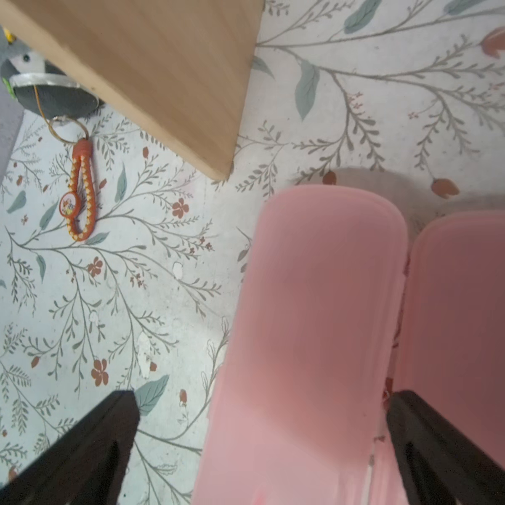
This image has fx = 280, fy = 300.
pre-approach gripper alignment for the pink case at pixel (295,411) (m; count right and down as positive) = (0.016, 0.049)
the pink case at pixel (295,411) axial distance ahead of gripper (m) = 0.034
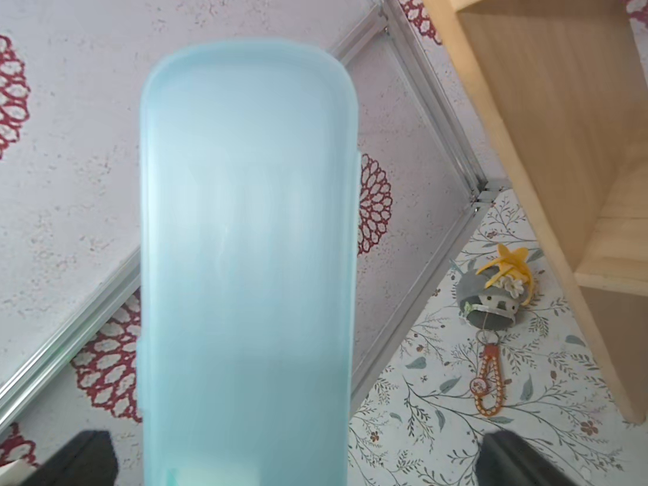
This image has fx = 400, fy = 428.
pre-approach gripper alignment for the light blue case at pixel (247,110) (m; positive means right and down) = (-0.016, -0.064)
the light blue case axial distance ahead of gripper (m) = 0.061
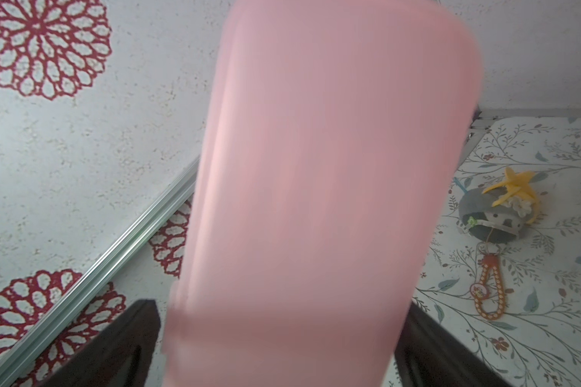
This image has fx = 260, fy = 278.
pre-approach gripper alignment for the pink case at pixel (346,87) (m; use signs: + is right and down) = (0.018, -0.076)
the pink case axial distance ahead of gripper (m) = 0.006
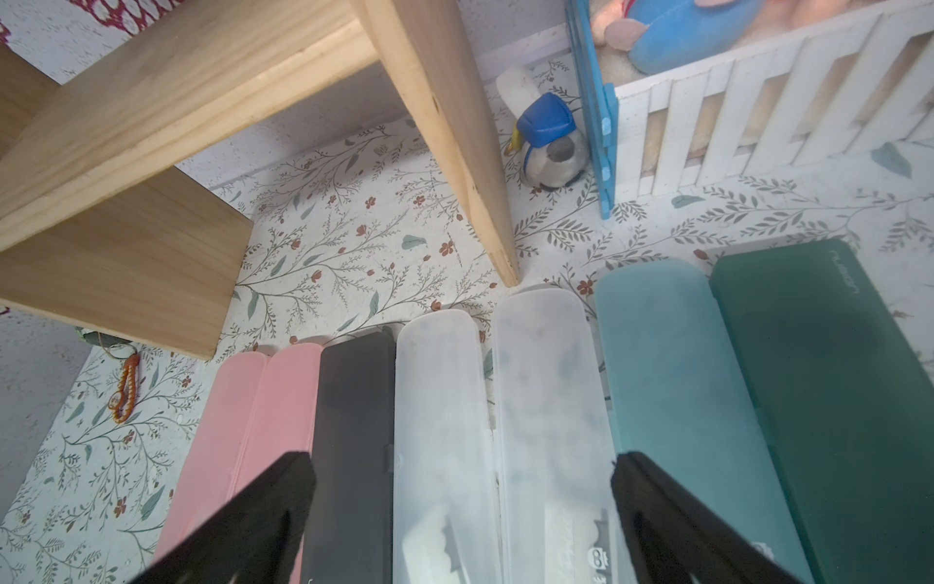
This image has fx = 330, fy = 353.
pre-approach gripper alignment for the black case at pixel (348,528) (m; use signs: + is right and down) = (-0.085, 0.168)
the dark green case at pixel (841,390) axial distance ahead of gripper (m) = 0.072
